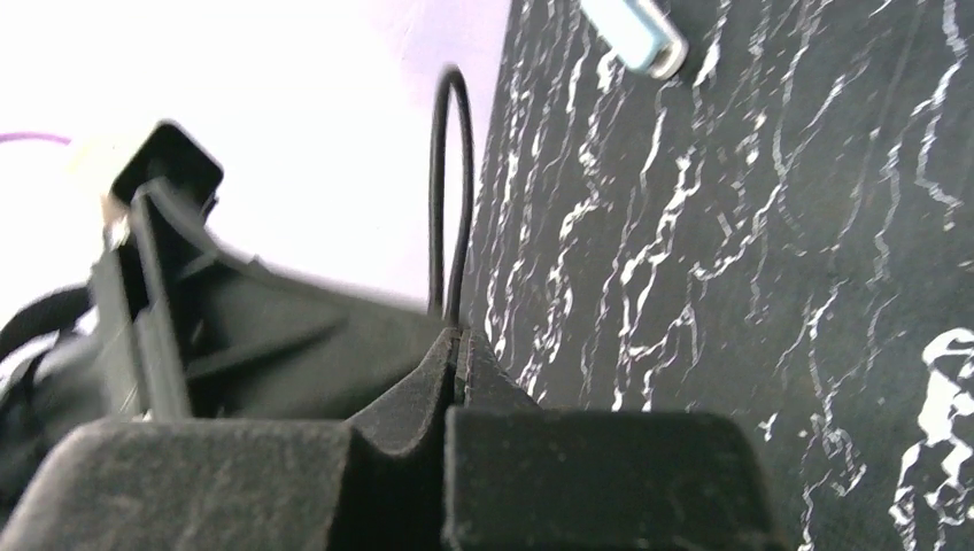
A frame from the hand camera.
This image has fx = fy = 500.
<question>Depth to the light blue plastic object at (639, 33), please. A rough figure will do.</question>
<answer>Around 14 inches.</answer>
